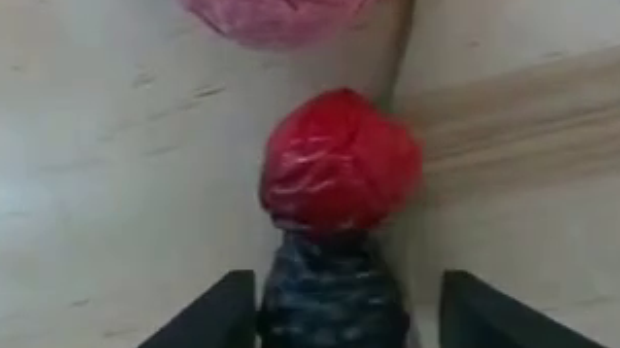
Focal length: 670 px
what depth is pixel 326,126 at
Give it in millimeters. Roughly is fine. Leave out the unit.
91
distance pixel 412,141 and pixel 120,56
Give it in millimeters. Roughly is fine. Leave out the unit.
47
Estimate, in the real 3D scene, the distance from pixel 384,340 to pixel 361,344. Give it in millimeters. Roughly is fine. Leave out the unit.
4
Give me the depth of pixel 412,141. Give it in millimeters. Roughly is fine. Leave out the unit.
98
What distance is pixel 334,213 from the camera at, in millimeters? Roughly is fine. Leave out the unit.
92
Could you estimate how far pixel 384,340 is from the camera, in millimeters? Roughly is fine. Leave out the unit.
97
